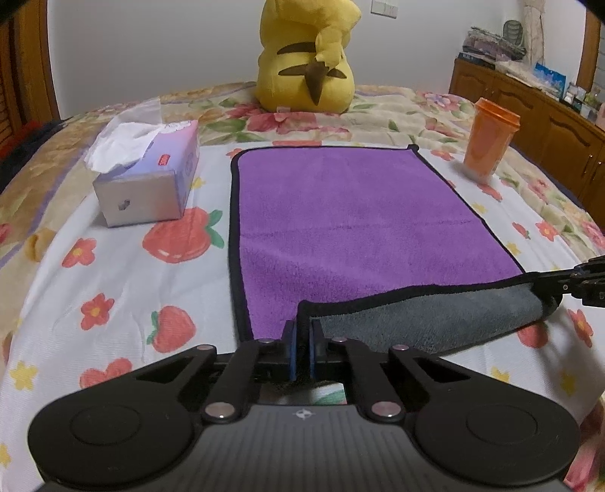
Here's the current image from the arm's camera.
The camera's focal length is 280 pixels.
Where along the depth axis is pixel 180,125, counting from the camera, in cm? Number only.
29.9
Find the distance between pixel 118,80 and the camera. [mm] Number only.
1069
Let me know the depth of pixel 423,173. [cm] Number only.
37.1
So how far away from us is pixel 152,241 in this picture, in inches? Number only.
9.3
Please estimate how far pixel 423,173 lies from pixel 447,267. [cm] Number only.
19.4
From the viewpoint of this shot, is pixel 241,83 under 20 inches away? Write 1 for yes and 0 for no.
0
